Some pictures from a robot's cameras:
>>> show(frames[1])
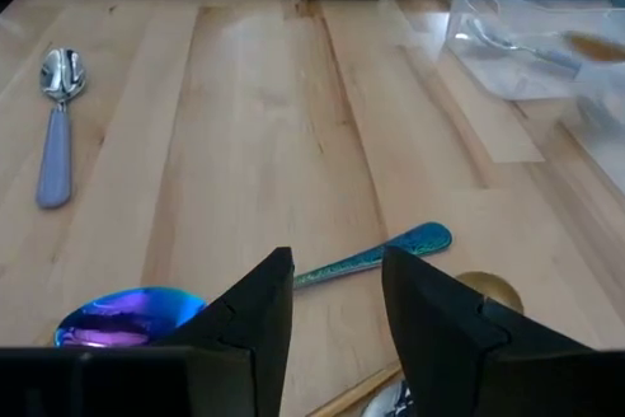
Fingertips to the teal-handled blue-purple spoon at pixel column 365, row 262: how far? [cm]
12.3 centimetres
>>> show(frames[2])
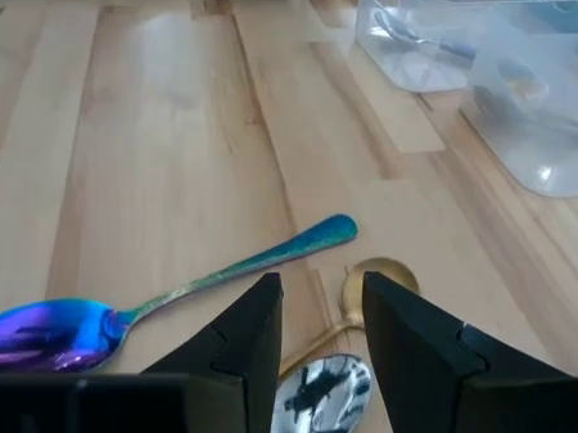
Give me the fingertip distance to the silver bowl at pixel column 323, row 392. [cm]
9.4 centimetres
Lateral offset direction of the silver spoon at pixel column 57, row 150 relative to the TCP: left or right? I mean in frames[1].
left
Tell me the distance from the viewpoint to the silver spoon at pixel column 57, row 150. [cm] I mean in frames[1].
27.8 centimetres
